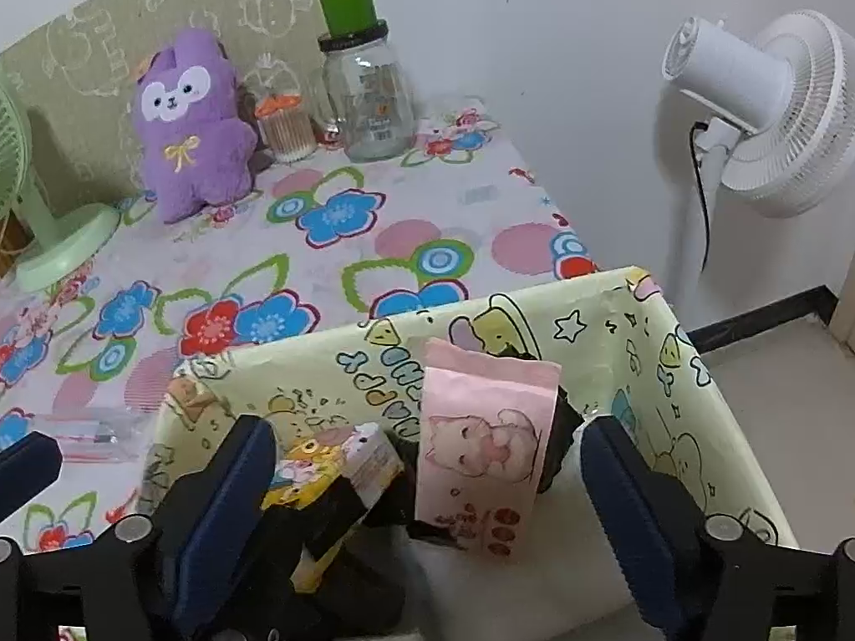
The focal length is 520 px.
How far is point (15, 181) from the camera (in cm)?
42.1
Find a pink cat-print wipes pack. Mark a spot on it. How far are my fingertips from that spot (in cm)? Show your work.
Where the fingertips would meet: at (431, 432), depth ≈ 12.9 cm
Pink cat-print wipes pack: at (488, 409), depth ≈ 14.9 cm
Ahead = object depth - fingertip depth = 14.9 - 12.9 = 2.0 cm
Right of the fingertips ≈ 1.7 cm
Down from the fingertips ≈ -0.1 cm
Distance = √(ahead² + right² + down²) = √(2.0² + 1.7² + (-0.1)²) = 2.6 cm
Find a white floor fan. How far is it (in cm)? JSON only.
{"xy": [790, 100], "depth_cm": 47.9}
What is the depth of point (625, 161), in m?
0.752
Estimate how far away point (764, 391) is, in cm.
102.0
